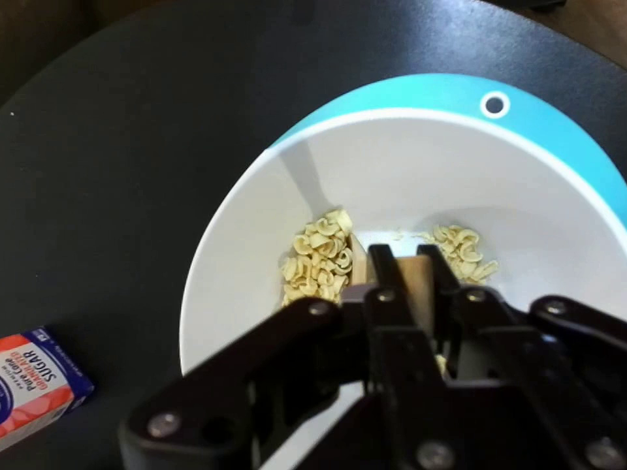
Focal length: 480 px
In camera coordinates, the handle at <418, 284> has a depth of 14.7 cm.
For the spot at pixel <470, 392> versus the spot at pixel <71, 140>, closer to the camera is the spot at pixel <470, 392>.
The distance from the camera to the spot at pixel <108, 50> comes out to 51.8 cm.
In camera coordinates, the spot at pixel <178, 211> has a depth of 50.8 cm.
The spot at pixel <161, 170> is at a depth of 51.0 cm.
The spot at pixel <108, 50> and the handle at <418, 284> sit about 49.7 cm from each other.
